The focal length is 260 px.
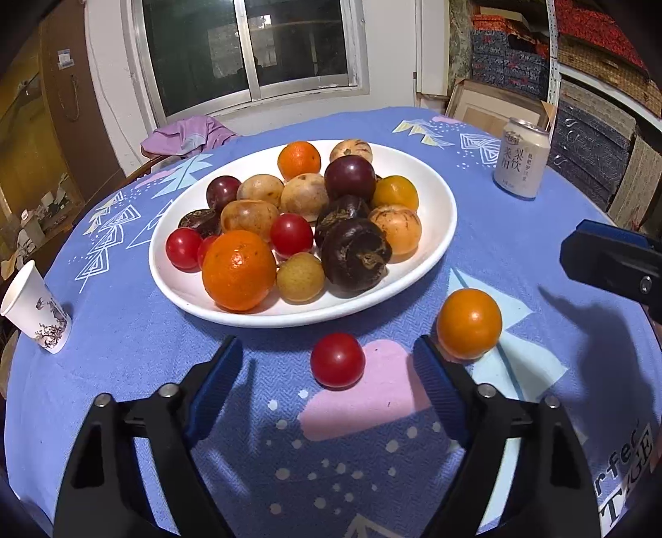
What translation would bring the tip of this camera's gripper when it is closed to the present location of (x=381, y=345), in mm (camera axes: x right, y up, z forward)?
(31, -7, 9)

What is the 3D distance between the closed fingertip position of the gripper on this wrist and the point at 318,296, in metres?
0.032

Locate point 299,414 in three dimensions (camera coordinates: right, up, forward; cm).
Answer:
(-1.4, -7.3, 11.6)

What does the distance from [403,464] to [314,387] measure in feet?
0.206

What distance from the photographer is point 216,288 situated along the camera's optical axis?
0.129m

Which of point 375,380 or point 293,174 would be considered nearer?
point 375,380

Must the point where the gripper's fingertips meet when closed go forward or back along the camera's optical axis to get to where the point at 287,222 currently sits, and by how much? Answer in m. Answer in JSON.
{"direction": "forward", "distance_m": 0.036}

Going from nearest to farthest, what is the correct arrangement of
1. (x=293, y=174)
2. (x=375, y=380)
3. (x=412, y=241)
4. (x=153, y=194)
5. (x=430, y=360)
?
(x=430, y=360) → (x=375, y=380) → (x=412, y=241) → (x=293, y=174) → (x=153, y=194)

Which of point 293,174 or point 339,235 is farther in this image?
point 293,174

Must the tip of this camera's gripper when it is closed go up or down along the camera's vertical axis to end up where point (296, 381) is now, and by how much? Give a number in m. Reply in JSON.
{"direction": "down", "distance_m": 0.024}

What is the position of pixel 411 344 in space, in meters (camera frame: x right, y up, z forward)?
(0.049, -0.041, 0.137)

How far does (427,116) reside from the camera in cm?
43.8

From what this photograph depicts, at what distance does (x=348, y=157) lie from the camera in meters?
0.179

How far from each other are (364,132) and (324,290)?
357 millimetres

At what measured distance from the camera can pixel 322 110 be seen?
3.718 ft

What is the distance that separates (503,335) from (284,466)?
0.485 feet

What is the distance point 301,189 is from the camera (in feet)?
0.616

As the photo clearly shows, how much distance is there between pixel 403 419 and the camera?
0.109 meters

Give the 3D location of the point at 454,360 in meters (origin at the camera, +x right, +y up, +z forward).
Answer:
(0.073, -0.050, 0.127)

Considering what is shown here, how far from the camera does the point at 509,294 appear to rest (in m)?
0.150

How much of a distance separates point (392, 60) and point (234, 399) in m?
1.534

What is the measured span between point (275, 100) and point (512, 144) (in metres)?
1.205

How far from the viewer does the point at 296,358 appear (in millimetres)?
139

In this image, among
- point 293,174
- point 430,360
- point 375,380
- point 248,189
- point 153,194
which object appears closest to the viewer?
point 430,360

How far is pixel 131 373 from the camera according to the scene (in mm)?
133

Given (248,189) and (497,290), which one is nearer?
(497,290)

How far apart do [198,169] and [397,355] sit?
1.316 ft
